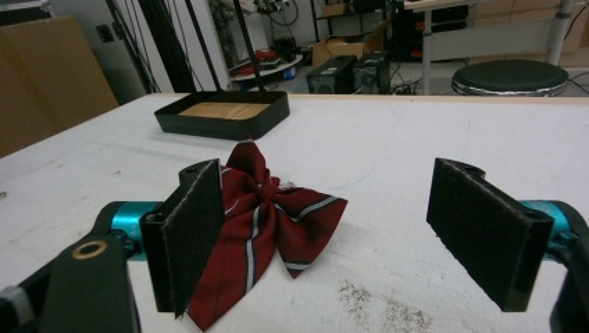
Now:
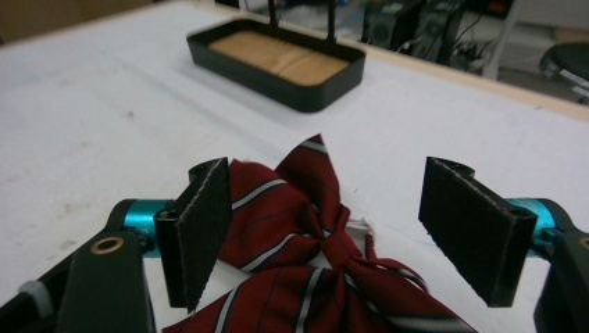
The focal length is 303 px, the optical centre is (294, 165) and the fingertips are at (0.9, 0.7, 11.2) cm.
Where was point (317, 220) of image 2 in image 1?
[254, 181]
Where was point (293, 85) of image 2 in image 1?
[236, 121]
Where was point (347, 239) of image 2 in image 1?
[272, 185]
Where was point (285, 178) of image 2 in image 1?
[232, 166]
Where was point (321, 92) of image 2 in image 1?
[257, 122]
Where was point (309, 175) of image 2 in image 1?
[246, 159]
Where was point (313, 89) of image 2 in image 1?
[250, 121]
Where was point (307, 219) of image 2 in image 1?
[248, 184]
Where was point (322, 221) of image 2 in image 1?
[257, 180]
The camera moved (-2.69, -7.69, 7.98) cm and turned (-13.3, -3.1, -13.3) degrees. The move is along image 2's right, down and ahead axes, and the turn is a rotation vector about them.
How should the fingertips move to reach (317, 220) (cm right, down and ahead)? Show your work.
Match in image 1: (254, 181)
Lens distortion: small
Without the rotation = (254, 181) rotated by (13.3, 3.1, 13.3) degrees = (276, 103)
Parallax in y = 103 - 220 = -117 px
Pixels from centre = 103 - 165 = -62 px
Depth = (focal length * move down - pixels from centre * move ahead) / parallax = (303 * (-7.69) - (-62) * 7.98) / (-117) = (-2330.07 - (-494.76)) / (-117) = -1835.31 / (-117) = 15.7 cm
Right of the camera = (x - centre x) * depth / focal length = (317 - 294) * 15.7 / 303 = 1.2 cm
Down from the camera = (y - centre y) * depth / focal length = (220 - 165) * 15.7 / 303 = 2.8 cm
From the fingertips = (right, down, depth) - fingertips = (1.2, 2.8, 15.7) - (0.9, 0.7, 11.2) = (0.3, 2.1, 4.5) cm
Between the fingers? no
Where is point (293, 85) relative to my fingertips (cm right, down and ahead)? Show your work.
Match in image 1: (236, 121)
Lens distortion: small
Without the rotation = (236, 121) rotated by (13.3, 3.1, 13.3) degrees = (270, 35)
Parallax in y = 35 - 85 = -50 px
Pixels from centre = 35 - 165 = -130 px
Depth = (focal length * move down - pixels from centre * move ahead) / parallax = (303 * (-7.69) - (-130) * 7.98) / (-50) = (-2330.07 - (-1037.4)) / (-50) = -1292.67 / (-50) = 25.9 cm
Right of the camera = (x - centre x) * depth / focal length = (293 - 294) * 25.9 / 303 = -0.1 cm
Down from the camera = (y - centre y) * depth / focal length = (85 - 165) * 25.9 / 303 = -6.8 cm
From the fingertips = (right, down, depth) - fingertips = (-0.1, -6.8, 25.9) - (0.9, 0.7, 11.2) = (-1.0, -7.5, 14.7) cm
Between the fingers? no
